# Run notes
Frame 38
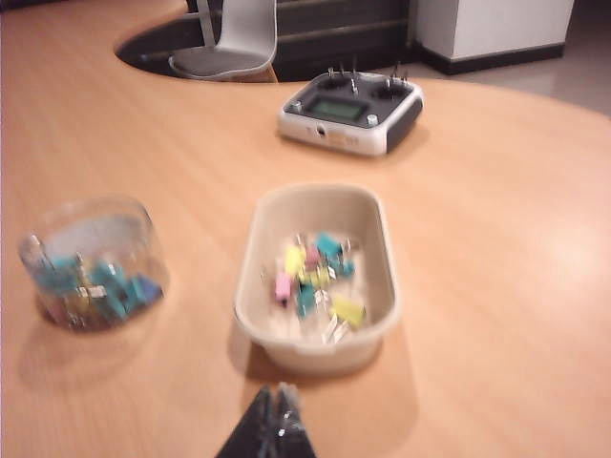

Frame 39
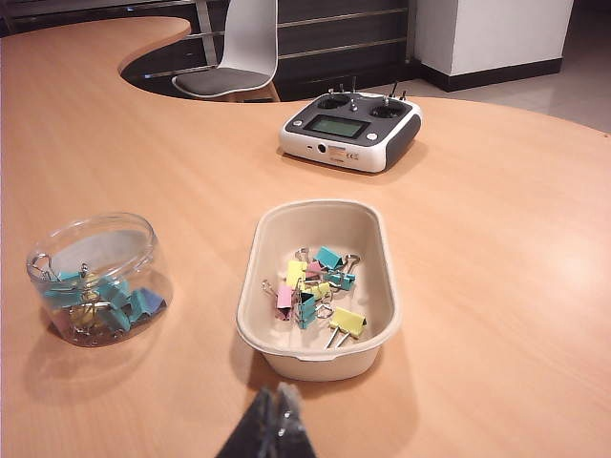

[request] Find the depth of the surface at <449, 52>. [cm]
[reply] 302.3
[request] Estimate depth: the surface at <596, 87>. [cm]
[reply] 294.3
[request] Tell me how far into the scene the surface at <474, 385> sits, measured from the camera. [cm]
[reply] 30.0
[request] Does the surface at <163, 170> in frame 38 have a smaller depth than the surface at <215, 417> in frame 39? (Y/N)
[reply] N
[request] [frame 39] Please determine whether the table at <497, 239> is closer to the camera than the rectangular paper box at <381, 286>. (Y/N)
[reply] N
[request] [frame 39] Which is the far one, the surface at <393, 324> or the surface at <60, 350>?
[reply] surface at <60, 350>
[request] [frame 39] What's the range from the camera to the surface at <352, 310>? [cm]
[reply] 36.2
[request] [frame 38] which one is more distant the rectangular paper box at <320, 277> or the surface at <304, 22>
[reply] surface at <304, 22>
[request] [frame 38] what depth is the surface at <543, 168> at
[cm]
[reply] 50.9
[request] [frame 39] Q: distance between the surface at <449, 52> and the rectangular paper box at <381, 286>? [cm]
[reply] 309.1
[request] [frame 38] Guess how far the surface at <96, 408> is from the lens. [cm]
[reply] 29.3
